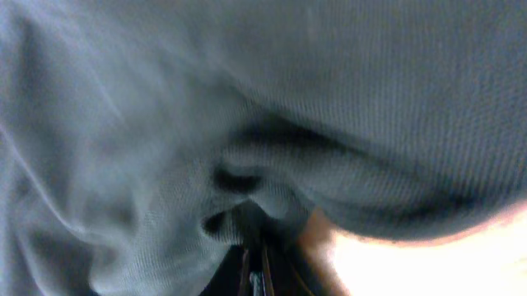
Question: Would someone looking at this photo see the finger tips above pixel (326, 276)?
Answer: yes

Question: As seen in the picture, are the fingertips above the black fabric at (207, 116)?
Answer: no

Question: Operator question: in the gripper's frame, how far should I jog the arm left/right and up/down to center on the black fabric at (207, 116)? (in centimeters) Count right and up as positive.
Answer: (-2.2, 3.6)

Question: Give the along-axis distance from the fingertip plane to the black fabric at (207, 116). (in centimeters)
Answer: 3.6

